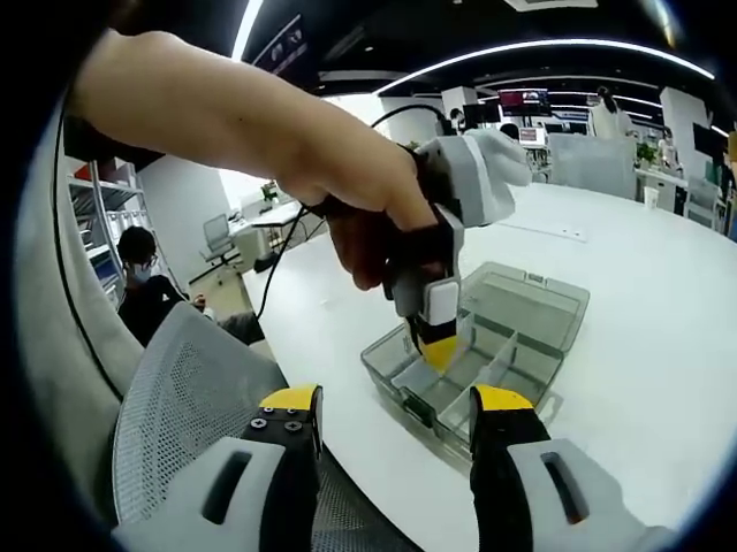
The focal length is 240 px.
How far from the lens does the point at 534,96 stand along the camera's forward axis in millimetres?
1762

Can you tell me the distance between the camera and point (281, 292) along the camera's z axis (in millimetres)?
498

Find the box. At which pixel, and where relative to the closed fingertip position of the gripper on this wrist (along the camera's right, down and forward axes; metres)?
(518,335), offset (0.113, -0.003, 0.076)

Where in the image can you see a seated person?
[138,282]

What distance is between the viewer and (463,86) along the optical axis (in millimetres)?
4236

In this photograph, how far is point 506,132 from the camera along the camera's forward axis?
5.647 ft

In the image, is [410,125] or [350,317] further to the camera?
[410,125]

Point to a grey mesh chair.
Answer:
(190,391)

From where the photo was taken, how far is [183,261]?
3.182 metres

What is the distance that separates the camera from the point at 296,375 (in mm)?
281

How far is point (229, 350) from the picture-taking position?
24.4 cm

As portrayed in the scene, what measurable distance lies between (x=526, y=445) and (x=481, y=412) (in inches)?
1.11

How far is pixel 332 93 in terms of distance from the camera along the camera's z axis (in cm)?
378.0

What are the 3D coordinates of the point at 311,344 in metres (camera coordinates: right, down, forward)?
(-0.110, 0.093, 0.331)

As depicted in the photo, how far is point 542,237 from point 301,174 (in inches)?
20.38

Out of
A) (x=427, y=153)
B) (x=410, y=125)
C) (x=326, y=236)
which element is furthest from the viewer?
(x=410, y=125)

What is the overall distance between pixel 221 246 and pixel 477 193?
400.4 centimetres

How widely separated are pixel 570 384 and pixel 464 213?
204 mm

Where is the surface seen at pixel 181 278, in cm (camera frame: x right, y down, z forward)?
(-374.8, -1.7, 323.1)

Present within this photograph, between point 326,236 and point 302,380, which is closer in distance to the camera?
point 302,380
